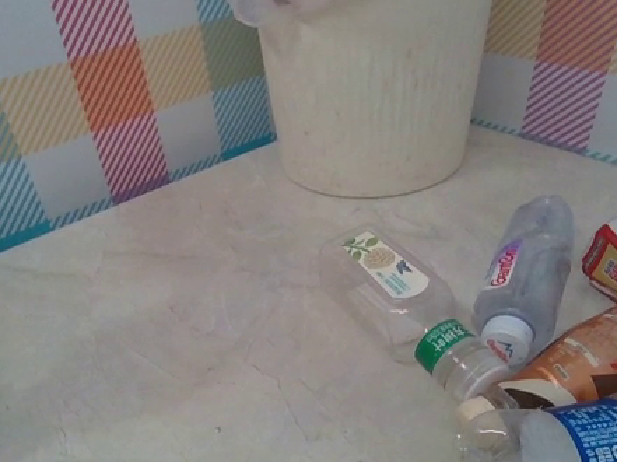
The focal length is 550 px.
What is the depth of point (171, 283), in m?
0.530
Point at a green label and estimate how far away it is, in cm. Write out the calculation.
Pixel: (448, 332)
Opposite edges: (419, 361), (461, 324)
Apparent span = √((461 - 419)² + (361 - 324)²) = 56 px
Actual span ≈ 3.7 cm
Distance from the camera = focal length · actual span / apparent span = 550 · 3.7 / 56 = 36.3 cm
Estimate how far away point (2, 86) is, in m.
0.600
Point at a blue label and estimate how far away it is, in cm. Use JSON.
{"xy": [613, 441], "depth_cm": 27.3}
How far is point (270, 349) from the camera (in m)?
0.440
